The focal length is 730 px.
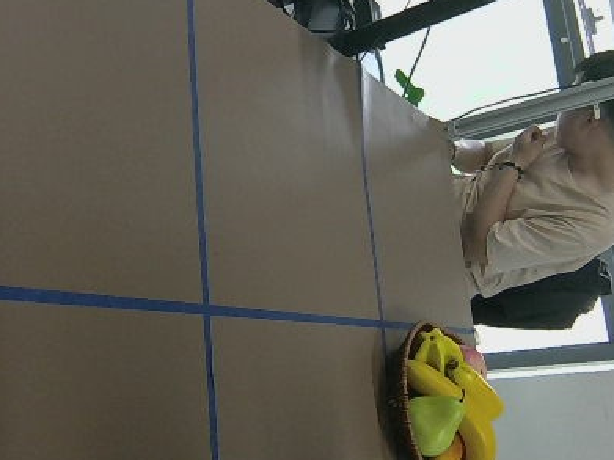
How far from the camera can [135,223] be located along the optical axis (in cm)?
63.1

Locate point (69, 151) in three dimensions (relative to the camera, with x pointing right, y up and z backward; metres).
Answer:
(-0.192, 0.064, -0.579)

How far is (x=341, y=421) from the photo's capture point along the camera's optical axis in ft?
2.892

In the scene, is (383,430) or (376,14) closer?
(383,430)

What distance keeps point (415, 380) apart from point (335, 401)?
6.36 inches

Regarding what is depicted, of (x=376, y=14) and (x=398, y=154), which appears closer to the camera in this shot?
(x=398, y=154)

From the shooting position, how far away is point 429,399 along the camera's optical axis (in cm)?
97.9

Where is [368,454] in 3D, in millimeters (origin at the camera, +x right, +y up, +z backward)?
(76, -281, -925)

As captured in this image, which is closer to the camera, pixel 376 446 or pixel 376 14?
pixel 376 446

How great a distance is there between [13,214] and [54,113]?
0.098 meters

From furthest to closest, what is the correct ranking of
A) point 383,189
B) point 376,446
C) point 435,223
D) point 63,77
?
point 435,223 → point 383,189 → point 376,446 → point 63,77

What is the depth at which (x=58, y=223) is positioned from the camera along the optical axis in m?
0.554

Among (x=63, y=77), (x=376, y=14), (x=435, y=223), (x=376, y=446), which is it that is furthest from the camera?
(x=376, y=14)

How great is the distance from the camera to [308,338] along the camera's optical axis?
0.852 meters

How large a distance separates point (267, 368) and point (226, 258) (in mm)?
126

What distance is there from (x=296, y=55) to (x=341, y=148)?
0.481 ft

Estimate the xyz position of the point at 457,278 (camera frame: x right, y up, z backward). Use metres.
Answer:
(0.272, -0.088, -1.349)

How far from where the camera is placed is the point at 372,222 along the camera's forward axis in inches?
42.20

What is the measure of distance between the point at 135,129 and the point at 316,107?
1.239 ft

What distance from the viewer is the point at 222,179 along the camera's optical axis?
75.9 cm

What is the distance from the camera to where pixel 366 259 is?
102.7 cm

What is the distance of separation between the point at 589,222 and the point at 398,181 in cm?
102.2

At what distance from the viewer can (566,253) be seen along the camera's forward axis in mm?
2041
